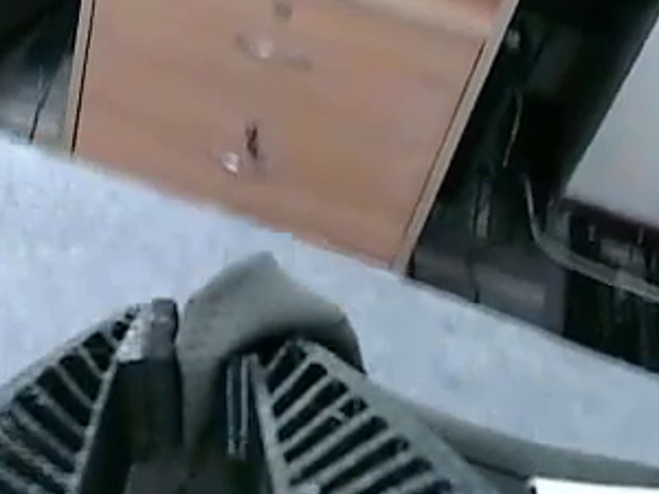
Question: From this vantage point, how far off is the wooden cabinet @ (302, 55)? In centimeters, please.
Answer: 134.2 cm.

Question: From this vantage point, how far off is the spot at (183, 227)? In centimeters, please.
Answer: 59.0 cm.

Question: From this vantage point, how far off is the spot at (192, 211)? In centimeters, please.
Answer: 60.2 cm.

